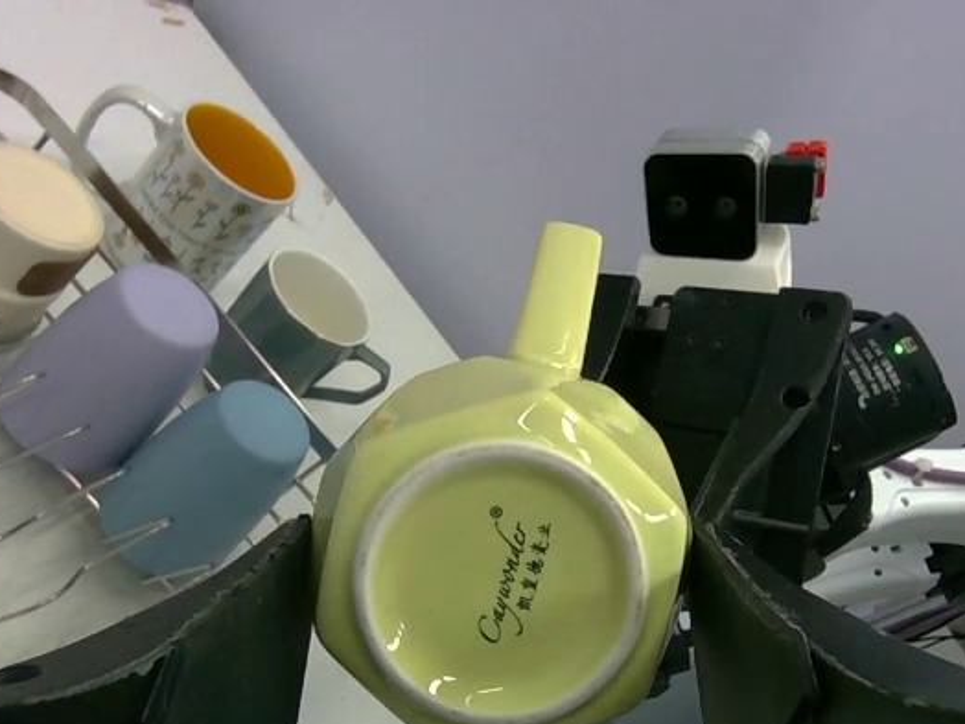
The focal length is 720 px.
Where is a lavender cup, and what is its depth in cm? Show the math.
Pixel: (116, 360)
Opposite edges: (30, 449), (194, 285)
Apparent size = sqrt((194 - 30)**2 + (449 - 285)**2) = 232 px
True size ~ 12.1 cm
Depth = focal length * true size / apparent size = 720 * 12.1 / 232 = 37.6 cm
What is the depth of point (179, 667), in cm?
8.3
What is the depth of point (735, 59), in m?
0.68
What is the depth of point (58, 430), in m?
0.37
